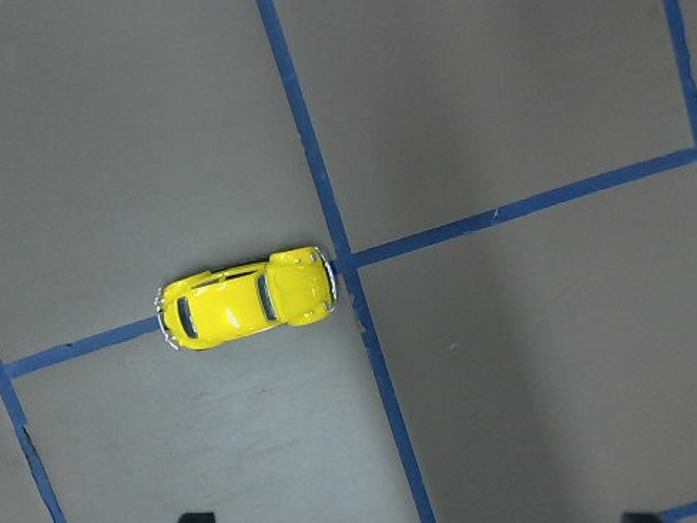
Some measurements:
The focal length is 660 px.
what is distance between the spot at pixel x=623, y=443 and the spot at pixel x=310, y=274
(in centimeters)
24.7 cm
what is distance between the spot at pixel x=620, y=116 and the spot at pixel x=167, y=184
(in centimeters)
29.2 cm
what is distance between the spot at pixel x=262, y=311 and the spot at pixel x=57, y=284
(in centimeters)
14.1 cm
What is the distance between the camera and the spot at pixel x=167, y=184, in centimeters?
42.5 cm
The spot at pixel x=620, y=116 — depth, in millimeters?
420 mm
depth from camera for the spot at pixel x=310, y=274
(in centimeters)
41.0 cm
